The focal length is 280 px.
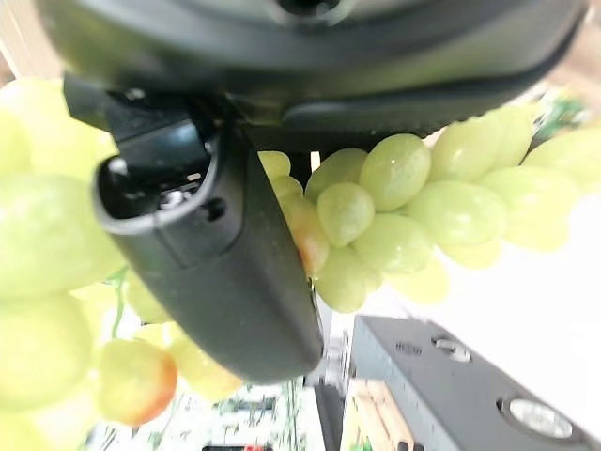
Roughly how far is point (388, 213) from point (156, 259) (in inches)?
2.81

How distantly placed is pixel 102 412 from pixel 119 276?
0.134 feet

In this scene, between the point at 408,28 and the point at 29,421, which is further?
the point at 29,421

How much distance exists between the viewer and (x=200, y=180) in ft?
0.183

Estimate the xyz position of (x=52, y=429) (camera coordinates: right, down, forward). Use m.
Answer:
(-0.070, 0.055, 0.078)

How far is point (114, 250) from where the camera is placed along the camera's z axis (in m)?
0.078

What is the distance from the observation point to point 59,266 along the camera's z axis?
73 millimetres

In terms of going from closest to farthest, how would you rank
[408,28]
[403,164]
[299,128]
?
[408,28]
[299,128]
[403,164]

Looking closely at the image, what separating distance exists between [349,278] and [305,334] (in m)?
0.024

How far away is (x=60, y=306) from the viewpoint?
79 mm

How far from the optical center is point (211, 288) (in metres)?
0.061

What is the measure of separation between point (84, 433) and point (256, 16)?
0.119 meters

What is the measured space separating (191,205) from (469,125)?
93 mm

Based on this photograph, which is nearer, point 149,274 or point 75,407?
point 149,274

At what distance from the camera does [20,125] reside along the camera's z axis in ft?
0.222

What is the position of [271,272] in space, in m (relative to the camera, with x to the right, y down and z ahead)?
(-0.007, 0.009, 0.068)

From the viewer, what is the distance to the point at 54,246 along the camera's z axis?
6.8 centimetres

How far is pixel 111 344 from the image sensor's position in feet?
0.283

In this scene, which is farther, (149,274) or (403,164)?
(403,164)

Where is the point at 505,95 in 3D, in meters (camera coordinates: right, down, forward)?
(0.037, -0.025, 0.051)

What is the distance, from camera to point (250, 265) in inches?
2.41

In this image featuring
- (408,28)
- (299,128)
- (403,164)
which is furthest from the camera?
(403,164)

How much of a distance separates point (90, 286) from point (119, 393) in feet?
0.110
